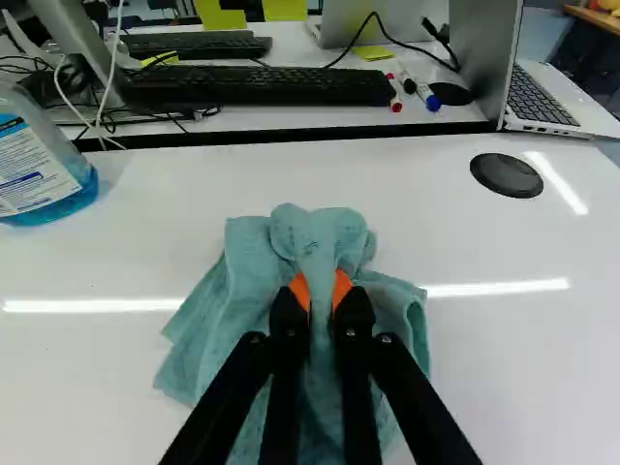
- Which object, point (150, 33) or the white tabletop located at (77, 387), has more distance to the camera?
a. the white tabletop located at (77, 387)
b. point (150, 33)
- b
- quick check: point (486, 382) or point (391, 108) closer to cam?
a. point (391, 108)
b. point (486, 382)
- b
- Work out how far point (391, 108) is from the white tabletop located at (77, 387).
a. 0.826 metres
b. 0.487 metres
c. 1.402 metres
d. 2.380 metres
- b
